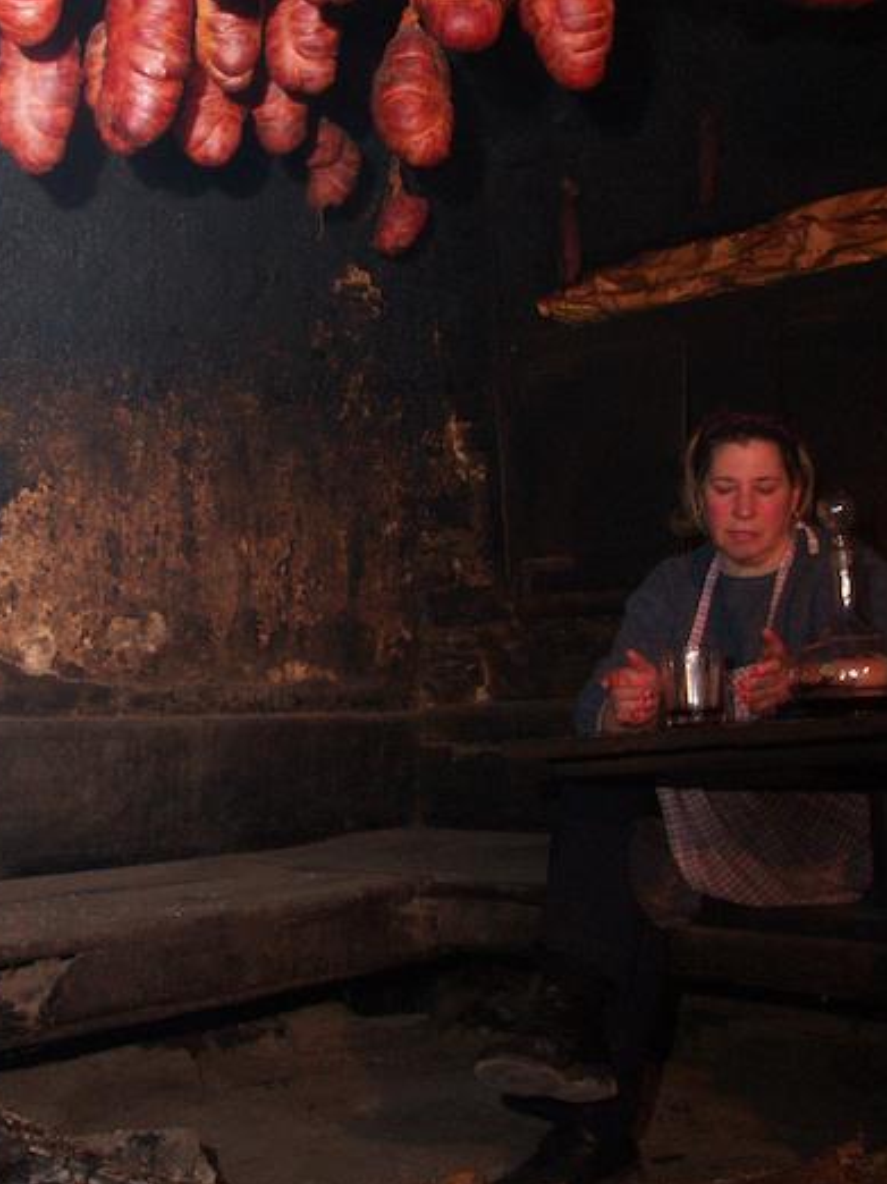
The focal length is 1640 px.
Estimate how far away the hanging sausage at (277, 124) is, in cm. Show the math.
Endpoints: (274, 83), (275, 158)
True size ≈ 26.2 cm
Apparent size = √((275 − 274)² + (158 − 83)²) = 75 px
Depth = focal length × true size / apparent size = 1640 × 26.2 / 75 = 572.9 cm
